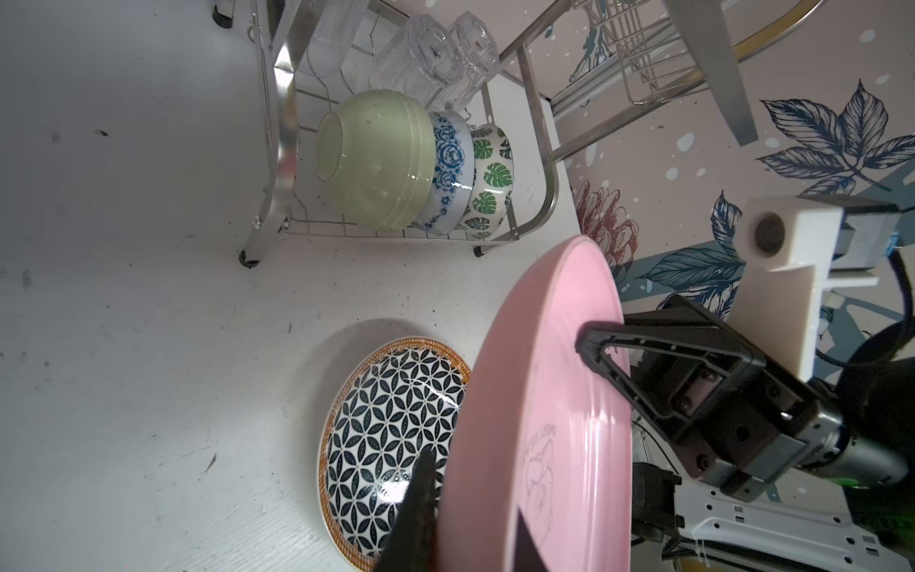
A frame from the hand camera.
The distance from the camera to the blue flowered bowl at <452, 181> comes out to 28.7 centimetres.
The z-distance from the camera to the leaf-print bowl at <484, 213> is 33.9 centimetres.
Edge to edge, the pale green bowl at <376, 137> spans 9.7 centimetres.
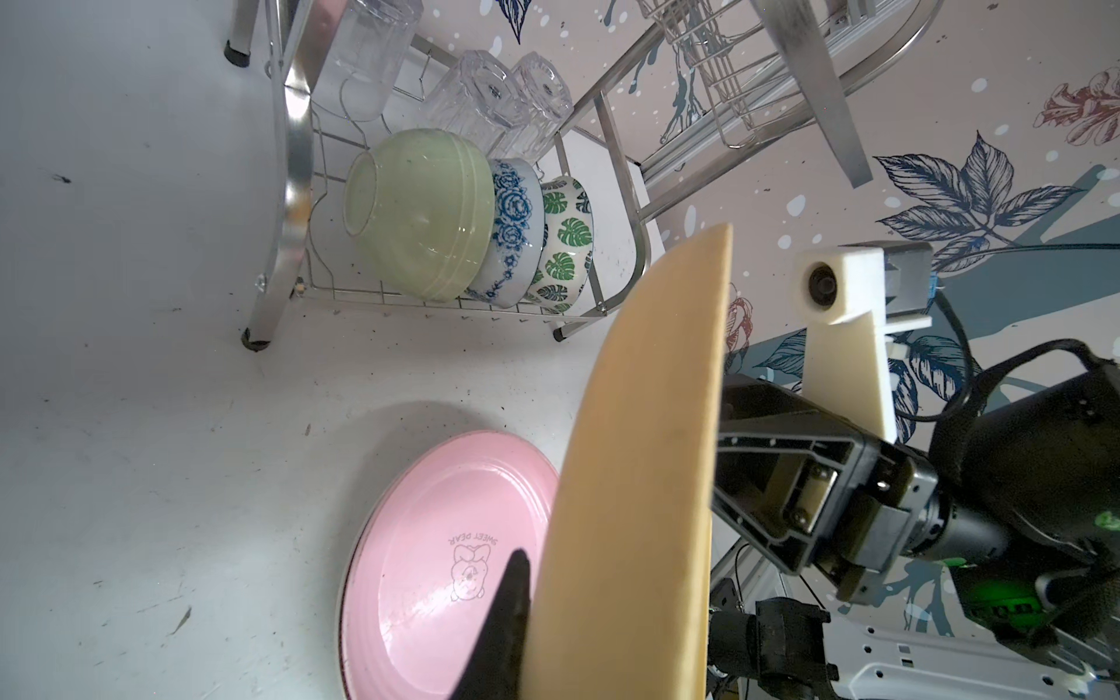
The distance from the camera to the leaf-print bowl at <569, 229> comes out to 32.5 centimetres.
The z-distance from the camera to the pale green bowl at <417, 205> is 23.9 centimetres.
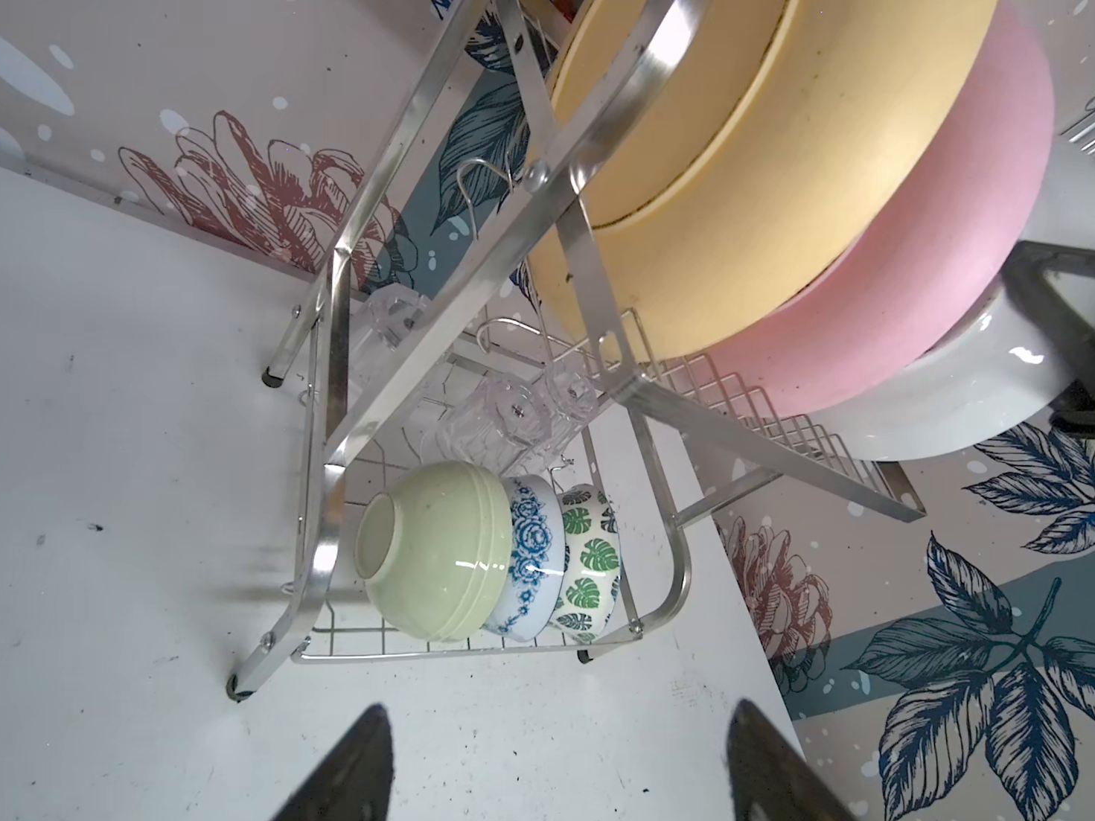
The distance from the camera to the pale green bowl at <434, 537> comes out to 29.9 centimetres.
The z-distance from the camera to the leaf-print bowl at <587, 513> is 39.4 centimetres.
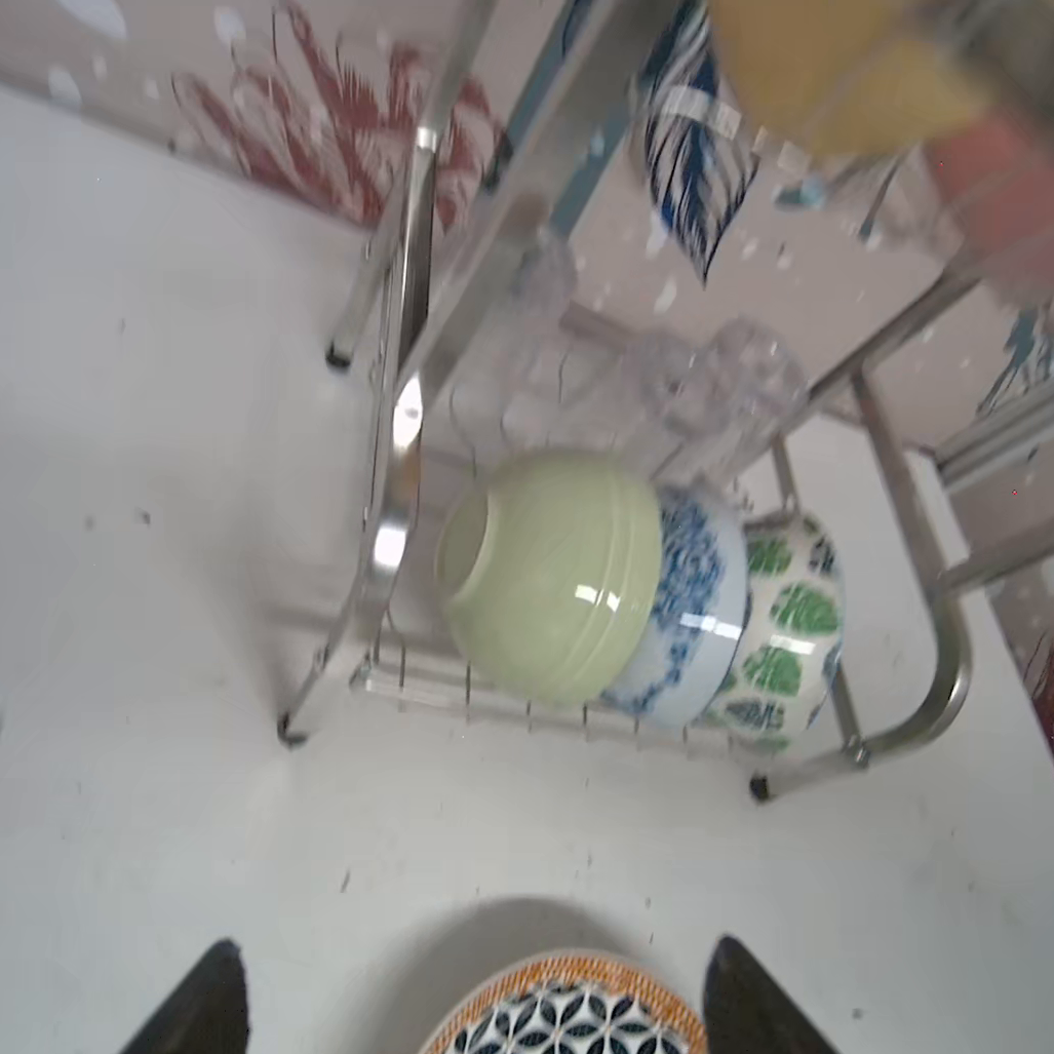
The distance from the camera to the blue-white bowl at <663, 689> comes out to 30.7 centimetres.
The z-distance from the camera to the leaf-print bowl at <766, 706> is 33.1 centimetres.
